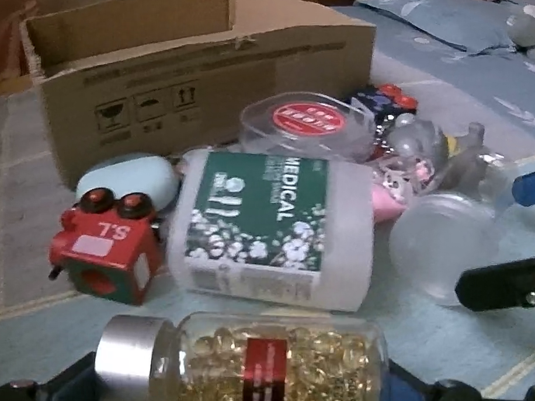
[INFO] the white medical-label tub grasp width: 8.3 cm
[INFO] the white medical-label tub at (272,232) / the open brown cardboard box at (208,62) distance: 13.7 cm
[INFO] larger camera distance the silver cap or the red toy train block: the red toy train block
